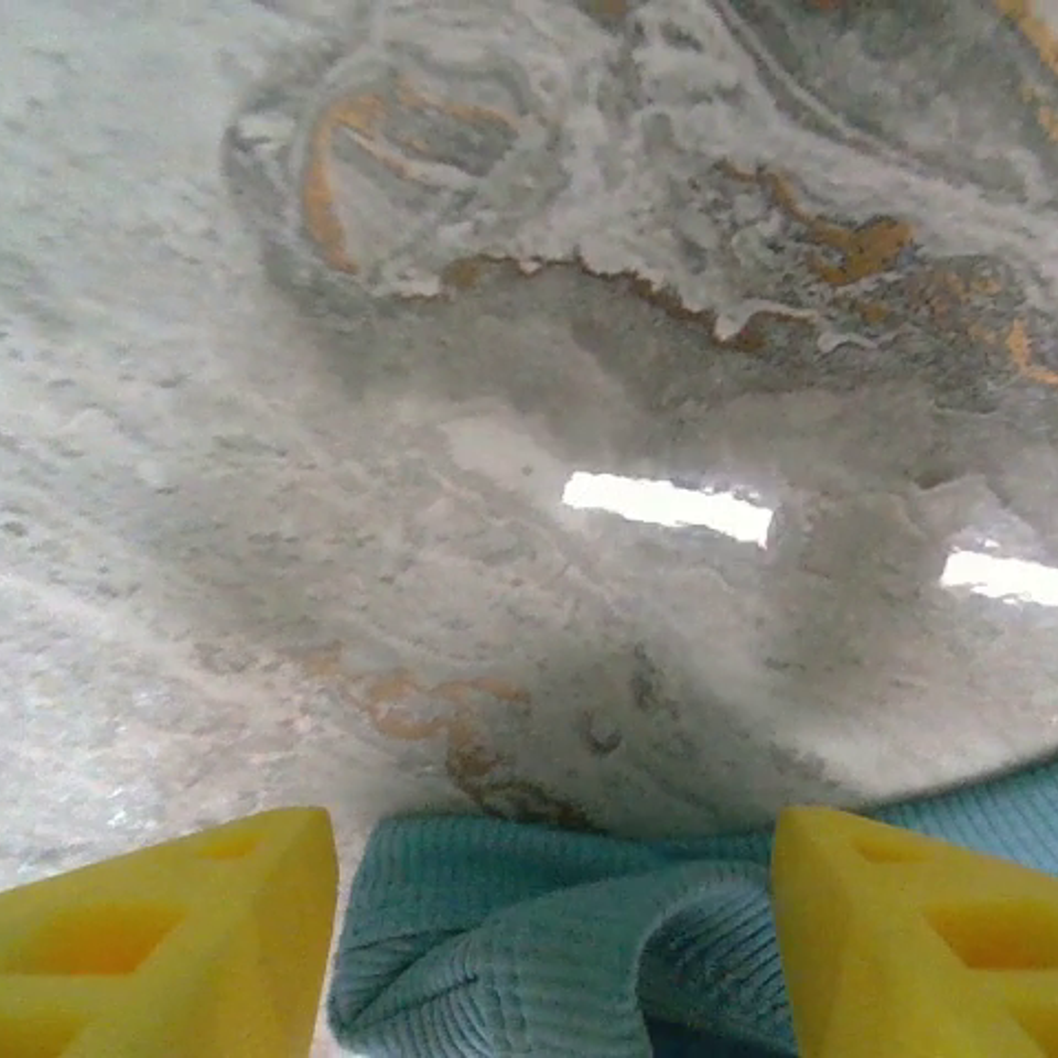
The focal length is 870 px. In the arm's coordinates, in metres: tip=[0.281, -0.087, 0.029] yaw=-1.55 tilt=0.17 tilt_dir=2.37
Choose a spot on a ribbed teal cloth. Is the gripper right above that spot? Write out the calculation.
Ribbed teal cloth: pixel (497, 937)
Where the gripper would land: (568, 743)
Gap right in the picture ≈ -0.005 m
Gap up in the picture ≈ -0.011 m
Picture right, in the arm's axes = (cos(yaw), sin(yaw)) = (cos(-1.55), sin(-1.55)) = (0.021, -1.000)
Picture up, in the arm's axes = (-sin(yaw), cos(yaw)) = (1.000, 0.021)
Move = gap right × picture right + gap up × picture up = -0.005 × (0.021, -1.000) + (-0.011) × (1.000, 0.021) = (-0.011, 0.005) m
Target = tip + move = (0.281, -0.087) + (-0.011, 0.005) = (0.270, -0.082) m
Length of the move = √((-0.011)² + 0.005²) = 0.012 m
Lined up (within 0.02 m)? 0.012 < 0.02, so yes
